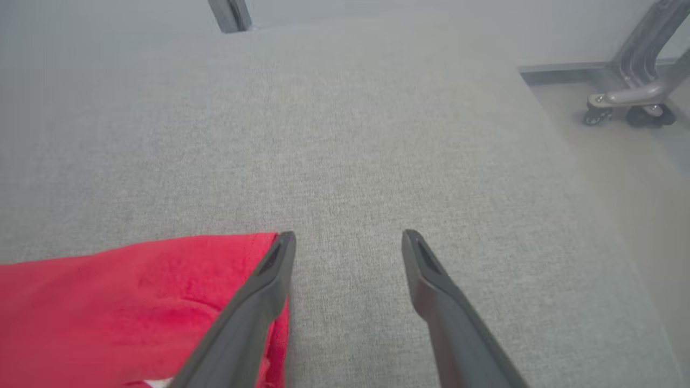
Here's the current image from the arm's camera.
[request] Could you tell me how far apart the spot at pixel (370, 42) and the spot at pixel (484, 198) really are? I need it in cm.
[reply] 20.7 centimetres
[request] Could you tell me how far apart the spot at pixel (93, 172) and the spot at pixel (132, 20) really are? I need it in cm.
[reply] 53.3 centimetres
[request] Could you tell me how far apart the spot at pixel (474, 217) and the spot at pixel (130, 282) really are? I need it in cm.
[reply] 20.7 centimetres
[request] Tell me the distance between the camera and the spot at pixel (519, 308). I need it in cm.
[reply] 15.0 centimetres
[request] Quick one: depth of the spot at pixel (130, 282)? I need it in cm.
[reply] 14.0 centimetres
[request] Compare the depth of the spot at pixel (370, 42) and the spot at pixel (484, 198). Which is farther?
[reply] The spot at pixel (370, 42)
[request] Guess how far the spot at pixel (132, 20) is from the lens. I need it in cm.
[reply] 51.2 centimetres
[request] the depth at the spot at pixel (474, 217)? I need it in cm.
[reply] 17.5 centimetres
